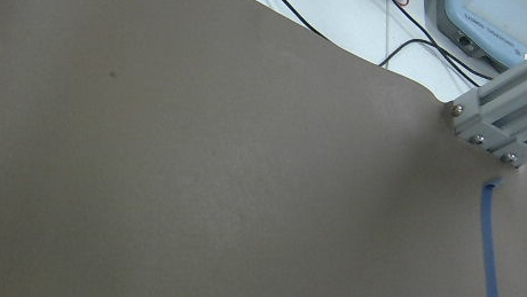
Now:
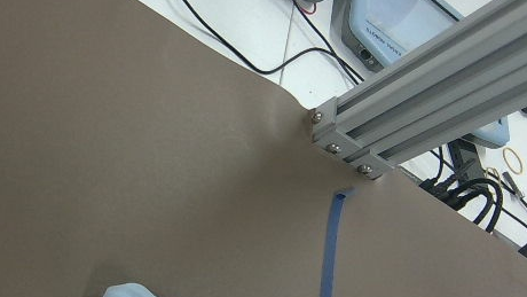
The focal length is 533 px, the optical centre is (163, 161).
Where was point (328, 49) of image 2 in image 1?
[427, 40]
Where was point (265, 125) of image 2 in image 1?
[408, 122]
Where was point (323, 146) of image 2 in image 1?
[467, 138]
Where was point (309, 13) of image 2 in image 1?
[403, 4]
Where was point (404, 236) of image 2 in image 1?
out of view
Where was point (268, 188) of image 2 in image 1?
[422, 184]
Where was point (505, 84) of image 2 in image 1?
out of view
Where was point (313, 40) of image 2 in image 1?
[411, 32]
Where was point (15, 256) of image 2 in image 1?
[220, 265]
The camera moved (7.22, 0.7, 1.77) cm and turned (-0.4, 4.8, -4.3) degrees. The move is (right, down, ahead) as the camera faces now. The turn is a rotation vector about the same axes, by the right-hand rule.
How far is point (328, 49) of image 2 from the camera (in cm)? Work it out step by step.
In image 1: (427, 40)
Lens distortion: small
With the camera's turn undone = (427, 40) rotated by (0.4, -4.8, 4.3) degrees = (382, 58)
Parallax in x = 382 − 328 = 54 px
Pixels from centre = 382 − 163 = 219 px
Depth = (focal length × move right − pixels from centre × move ahead) / parallax = (533 × 7.22 − 219 × 1.77) / 54 = (3848.26 − 387.63) / 54 = 3460.63 / 54 = 64.1 cm
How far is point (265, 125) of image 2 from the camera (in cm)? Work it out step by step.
In image 1: (408, 122)
Lens distortion: small
With the camera's turn undone = (408, 122) rotated by (0.4, -4.8, 4.3) degrees = (358, 136)
Parallax in x = 358 − 265 = 93 px
Pixels from centre = 358 − 163 = 195 px
Depth = (focal length × move right − pixels from centre × move ahead) / parallax = (533 × 7.22 − 195 × 1.77) / 93 = (3848.26 − 345.15) / 93 = 3503.11 / 93 = 37.7 cm
